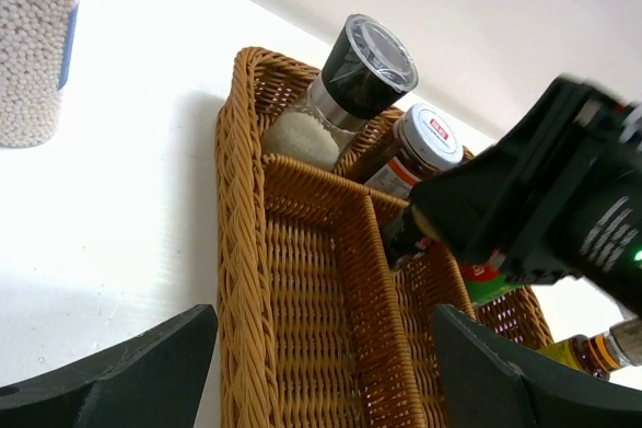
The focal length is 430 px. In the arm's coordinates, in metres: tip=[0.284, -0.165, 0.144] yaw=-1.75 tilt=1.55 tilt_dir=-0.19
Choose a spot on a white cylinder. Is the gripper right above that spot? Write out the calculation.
White cylinder: pixel (33, 27)
Spot straight below the gripper: (193, 414)
Error right in the image ≈ -0.135 m
Error up in the image ≈ 0.129 m
Image right, in the arm's axes = (cos(yaw), sin(yaw)) = (cos(-1.75), sin(-1.75)) = (-0.178, -0.984)
Image up, in the arm's axes = (-sin(yaw), cos(yaw)) = (0.984, -0.178)
Move = error right × image right + error up × image up = -0.135 × (-0.178, -0.984) + 0.129 × (0.984, -0.178) = (0.151, 0.110) m
Goal = tip + move = (0.284, -0.165) + (0.151, 0.110) = (0.435, -0.055) m
Length of the move = √(0.151² + 0.110²) = 0.187 m
Lined up (within 0.02 m)? 0.187 ≥ 0.02, so no
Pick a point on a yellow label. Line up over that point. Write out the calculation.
Yellow label: pixel (560, 348)
Spot straight below the gripper: (193, 414)
Error right in the image ≈ 0.216 m
Error up in the image ≈ 0.059 m
Image right, in the arm's axes = (cos(yaw), sin(yaw)) = (cos(-1.75), sin(-1.75)) = (-0.178, -0.984)
Image up, in the arm's axes = (-sin(yaw), cos(yaw)) = (0.984, -0.178)
Move = error right × image right + error up × image up = 0.216 × (-0.178, -0.984) + 0.059 × (0.984, -0.178) = (0.020, -0.223) m
Goal = tip + move = (0.284, -0.165) + (0.020, -0.223) = (0.304, -0.388) m
Length of the move = √(0.020² + (-0.223)²) = 0.224 m
Lined up before the move (within 0.02 m)? 0.224 ≥ 0.02, so no
